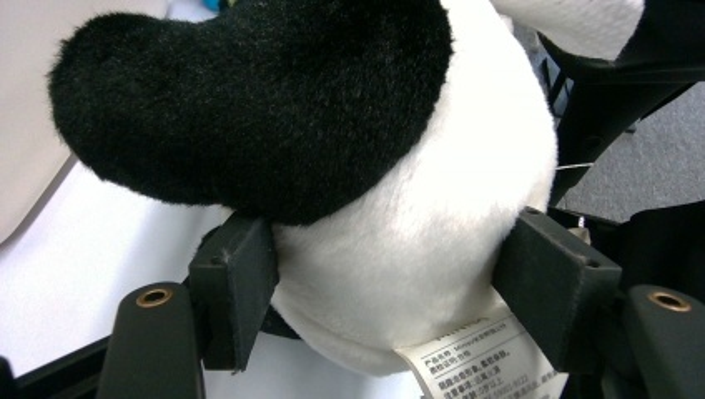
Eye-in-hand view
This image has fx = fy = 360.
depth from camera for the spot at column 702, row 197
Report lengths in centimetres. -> 110.0
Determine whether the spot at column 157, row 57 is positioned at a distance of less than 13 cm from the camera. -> yep
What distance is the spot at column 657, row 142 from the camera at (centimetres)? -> 118.8
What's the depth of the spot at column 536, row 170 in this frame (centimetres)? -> 9.4
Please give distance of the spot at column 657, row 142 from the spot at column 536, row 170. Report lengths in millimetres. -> 1470
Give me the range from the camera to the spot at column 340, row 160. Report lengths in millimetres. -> 89
